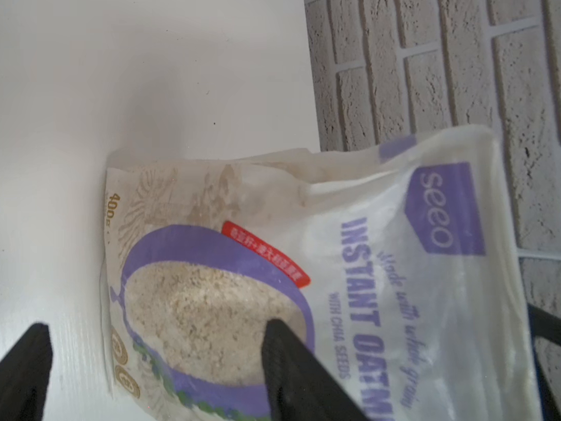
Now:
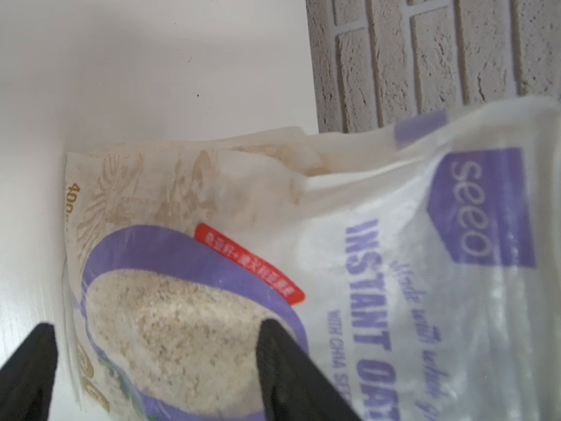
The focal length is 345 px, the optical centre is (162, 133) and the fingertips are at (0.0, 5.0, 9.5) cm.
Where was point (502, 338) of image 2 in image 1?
[465, 313]
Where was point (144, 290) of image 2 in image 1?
[178, 278]
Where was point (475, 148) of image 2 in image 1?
[437, 163]
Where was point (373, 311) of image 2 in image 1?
[365, 293]
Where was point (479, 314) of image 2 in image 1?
[447, 295]
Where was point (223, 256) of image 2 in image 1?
[245, 247]
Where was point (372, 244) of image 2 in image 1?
[362, 238]
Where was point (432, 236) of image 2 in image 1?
[409, 232]
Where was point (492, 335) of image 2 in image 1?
[458, 311]
